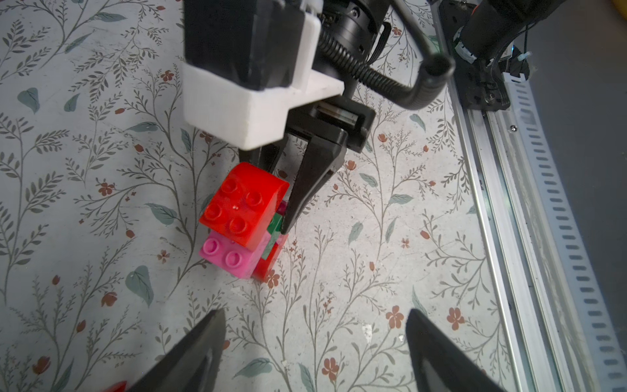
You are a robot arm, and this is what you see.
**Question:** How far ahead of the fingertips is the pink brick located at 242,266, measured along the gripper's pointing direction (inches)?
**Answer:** 1.4 inches

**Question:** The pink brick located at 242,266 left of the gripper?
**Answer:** yep

